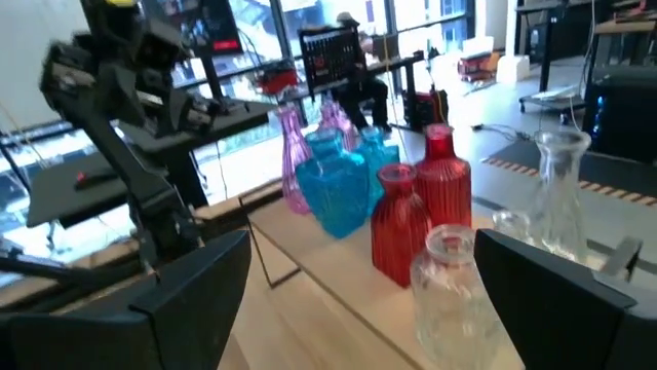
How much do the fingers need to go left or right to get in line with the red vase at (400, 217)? Right: 4.8 cm
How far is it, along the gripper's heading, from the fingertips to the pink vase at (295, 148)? Approx. 35.0 cm
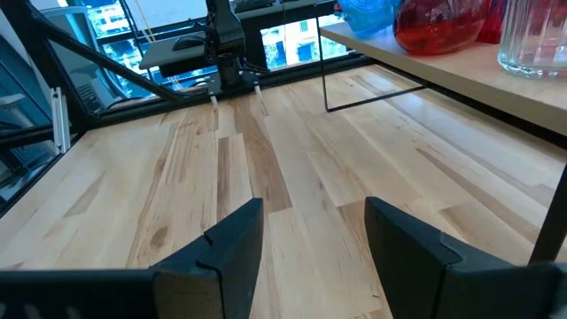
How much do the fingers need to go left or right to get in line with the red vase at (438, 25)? Right: 10.0 cm
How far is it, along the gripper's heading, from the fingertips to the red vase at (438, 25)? Approx. 14.0 cm
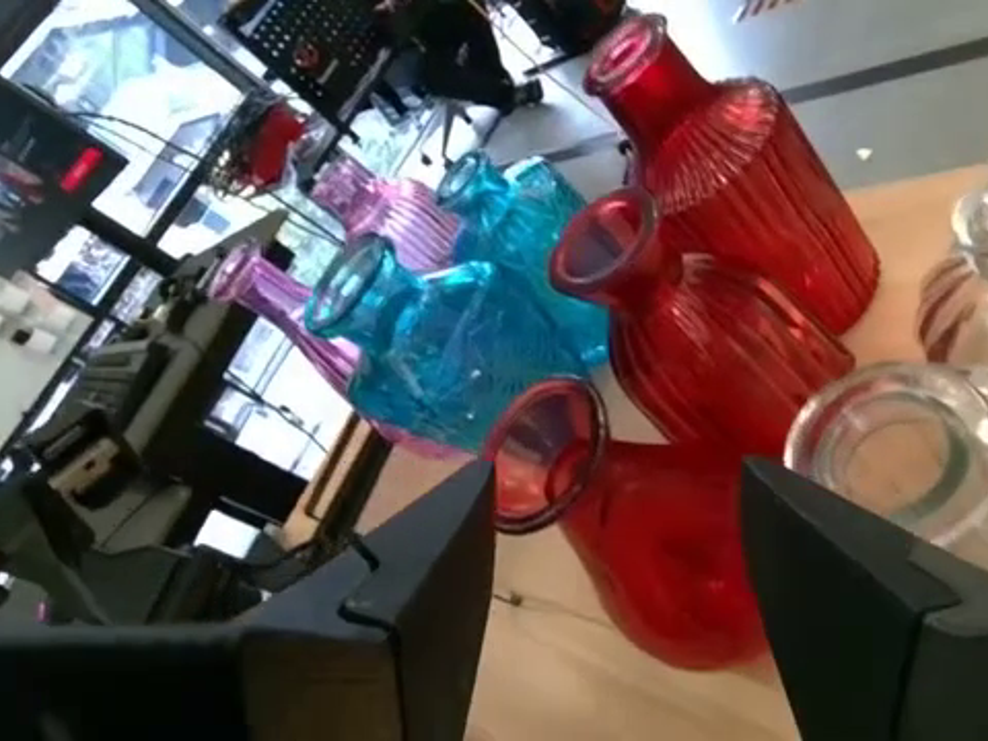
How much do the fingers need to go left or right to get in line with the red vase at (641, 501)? Right: 1.2 cm
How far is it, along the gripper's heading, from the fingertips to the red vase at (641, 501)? Approx. 6.0 cm
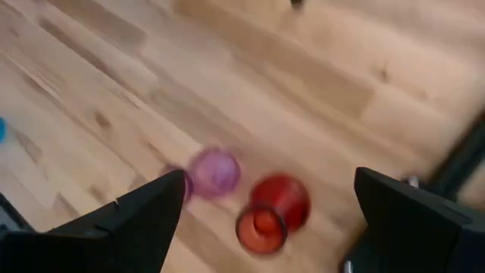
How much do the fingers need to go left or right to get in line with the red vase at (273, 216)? Right: 1.2 cm
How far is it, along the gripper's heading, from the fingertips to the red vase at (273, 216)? Approx. 8.4 cm
